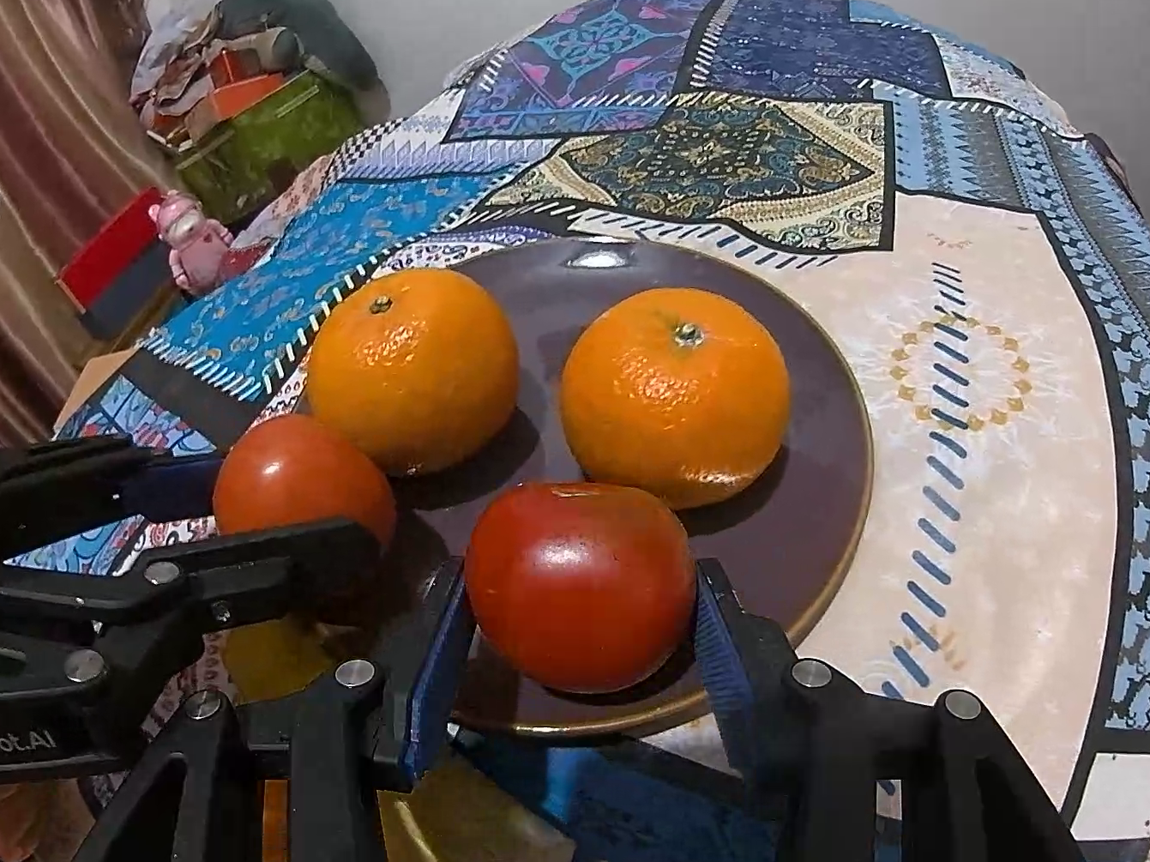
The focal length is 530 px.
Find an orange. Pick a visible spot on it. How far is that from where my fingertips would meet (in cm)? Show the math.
Where the fingertips would meet: at (581, 591), depth ≈ 12.9 cm
Orange: at (675, 400), depth ≈ 12.4 cm
Forward = object depth - fingertip depth = 12.4 - 12.9 = -0.5 cm
Right of the fingertips ≈ 2.2 cm
Down from the fingertips ≈ -4.7 cm
Distance = √(forward² + right² + down²) = √((-0.5)² + 2.2² + (-4.7)²) = 5.2 cm
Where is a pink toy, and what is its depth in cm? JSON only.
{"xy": [198, 241], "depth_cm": 72.6}
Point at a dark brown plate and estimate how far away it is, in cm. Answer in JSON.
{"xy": [785, 539], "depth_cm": 13.3}
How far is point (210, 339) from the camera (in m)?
0.270
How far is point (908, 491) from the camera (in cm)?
13.6
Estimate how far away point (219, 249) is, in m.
0.770
